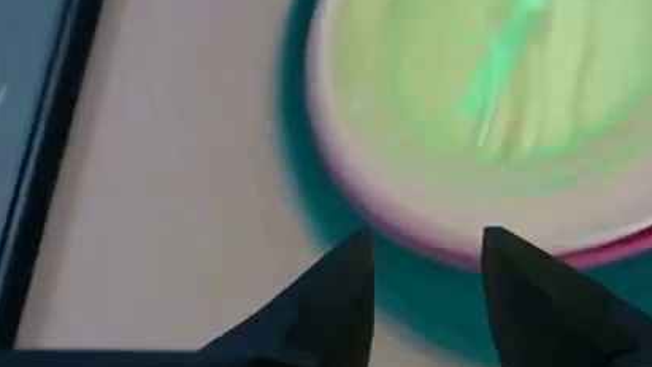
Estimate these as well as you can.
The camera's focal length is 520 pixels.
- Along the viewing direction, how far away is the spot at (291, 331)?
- around 6.4 centimeters
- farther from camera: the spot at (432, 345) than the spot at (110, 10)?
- no
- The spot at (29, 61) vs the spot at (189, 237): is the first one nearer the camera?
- no
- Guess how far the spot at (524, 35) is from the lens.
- around 20.5 centimeters
